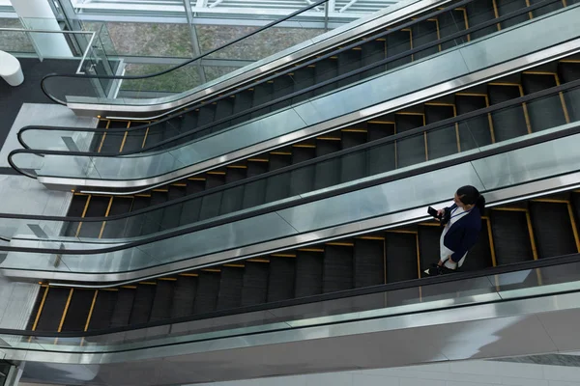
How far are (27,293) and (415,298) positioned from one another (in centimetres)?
625

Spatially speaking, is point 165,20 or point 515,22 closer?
point 515,22

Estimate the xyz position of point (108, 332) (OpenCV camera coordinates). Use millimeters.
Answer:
(-2288, 1763, 7246)

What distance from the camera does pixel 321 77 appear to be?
26.7 feet

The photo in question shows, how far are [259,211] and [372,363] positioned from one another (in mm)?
1978

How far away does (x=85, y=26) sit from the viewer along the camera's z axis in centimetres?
1219

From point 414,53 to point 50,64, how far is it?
312 inches

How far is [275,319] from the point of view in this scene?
5.86m

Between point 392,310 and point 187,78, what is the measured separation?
774 cm

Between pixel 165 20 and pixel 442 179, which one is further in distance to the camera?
pixel 165 20

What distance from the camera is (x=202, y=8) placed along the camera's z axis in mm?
11797

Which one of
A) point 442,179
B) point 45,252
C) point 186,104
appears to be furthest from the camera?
point 186,104

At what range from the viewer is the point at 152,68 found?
1270 cm

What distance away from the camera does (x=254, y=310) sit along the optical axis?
19.5 ft

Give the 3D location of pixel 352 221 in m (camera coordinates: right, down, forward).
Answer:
(0.66, 0.30, 6.04)

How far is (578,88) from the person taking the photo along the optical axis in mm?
4387

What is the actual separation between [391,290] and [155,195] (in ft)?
19.0

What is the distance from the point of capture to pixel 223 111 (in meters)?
9.48

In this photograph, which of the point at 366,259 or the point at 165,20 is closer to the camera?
the point at 366,259

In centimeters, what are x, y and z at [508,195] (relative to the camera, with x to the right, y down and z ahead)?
(188, 2, 493)

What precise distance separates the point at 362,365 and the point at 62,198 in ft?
20.0

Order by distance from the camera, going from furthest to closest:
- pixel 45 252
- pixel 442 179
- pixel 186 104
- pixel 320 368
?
pixel 186 104 > pixel 45 252 > pixel 320 368 > pixel 442 179

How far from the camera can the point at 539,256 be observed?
470cm
